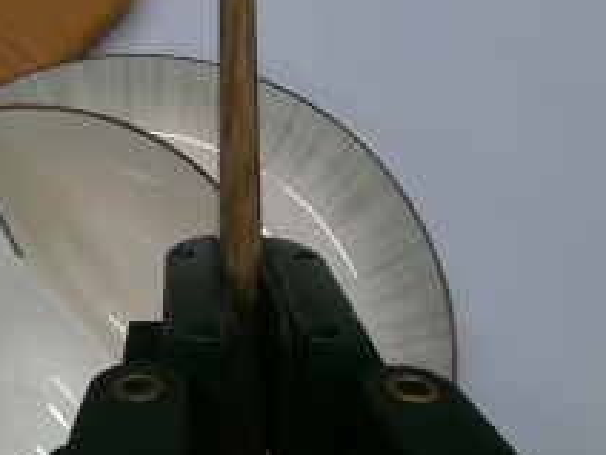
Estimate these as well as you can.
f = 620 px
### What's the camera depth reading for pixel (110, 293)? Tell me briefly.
Roughly 17.4 centimetres from the viewpoint.

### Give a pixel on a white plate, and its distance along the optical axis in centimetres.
(378, 267), 20.2 centimetres

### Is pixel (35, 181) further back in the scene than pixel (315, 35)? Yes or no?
no

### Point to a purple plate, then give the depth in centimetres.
I don't see the purple plate anywhere in the frame.

